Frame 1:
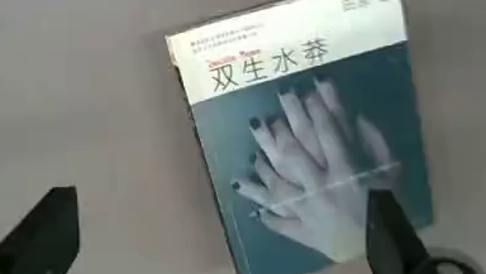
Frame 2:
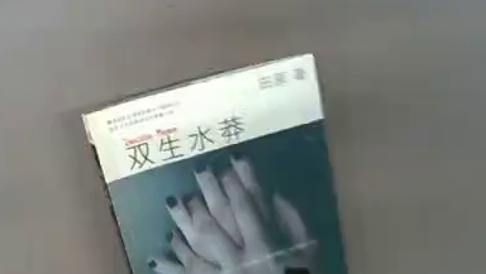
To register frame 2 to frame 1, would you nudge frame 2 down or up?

up

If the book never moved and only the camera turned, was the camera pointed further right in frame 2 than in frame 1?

yes

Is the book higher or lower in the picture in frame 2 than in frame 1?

lower

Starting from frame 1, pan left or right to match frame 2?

right

